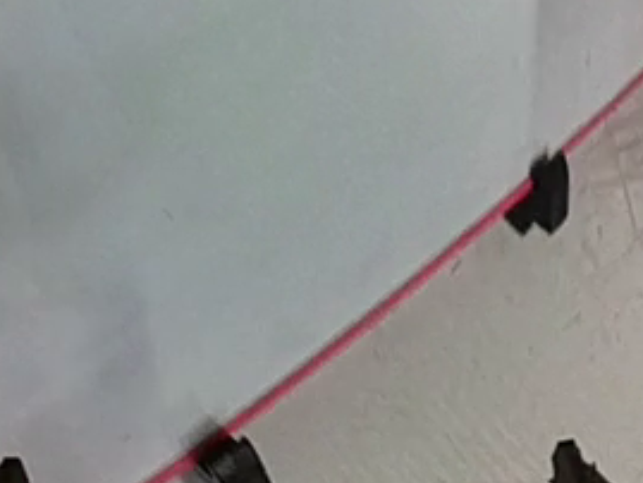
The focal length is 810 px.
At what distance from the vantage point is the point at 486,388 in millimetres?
291

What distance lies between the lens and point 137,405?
0.202 m

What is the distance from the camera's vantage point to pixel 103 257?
0.171 m

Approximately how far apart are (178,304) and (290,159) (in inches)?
1.76

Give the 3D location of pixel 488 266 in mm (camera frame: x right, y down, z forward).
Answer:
(64, 10, 308)

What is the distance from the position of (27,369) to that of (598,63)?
23.5 cm

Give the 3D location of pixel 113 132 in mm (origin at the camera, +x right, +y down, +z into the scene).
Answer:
(-41, -21, 157)

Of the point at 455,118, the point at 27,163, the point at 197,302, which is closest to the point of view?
the point at 27,163

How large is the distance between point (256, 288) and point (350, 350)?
7.7 centimetres

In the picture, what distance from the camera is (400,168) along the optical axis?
9.19 inches

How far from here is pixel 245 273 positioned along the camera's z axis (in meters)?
0.206

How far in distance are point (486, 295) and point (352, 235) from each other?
9.2cm

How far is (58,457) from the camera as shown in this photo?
19.2 centimetres

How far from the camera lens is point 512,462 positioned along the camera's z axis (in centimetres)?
28.4

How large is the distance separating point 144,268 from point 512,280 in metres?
0.171

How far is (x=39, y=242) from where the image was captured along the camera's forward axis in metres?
0.157

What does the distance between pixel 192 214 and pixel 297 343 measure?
0.230 ft

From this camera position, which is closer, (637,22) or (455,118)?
(455,118)

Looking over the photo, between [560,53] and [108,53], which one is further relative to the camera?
[560,53]

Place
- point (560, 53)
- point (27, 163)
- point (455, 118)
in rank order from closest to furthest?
point (27, 163) → point (455, 118) → point (560, 53)

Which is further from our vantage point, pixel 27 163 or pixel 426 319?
pixel 426 319

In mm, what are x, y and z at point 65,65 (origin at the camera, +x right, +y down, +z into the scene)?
(-47, -31, 142)

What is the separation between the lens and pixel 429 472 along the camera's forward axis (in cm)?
27.4
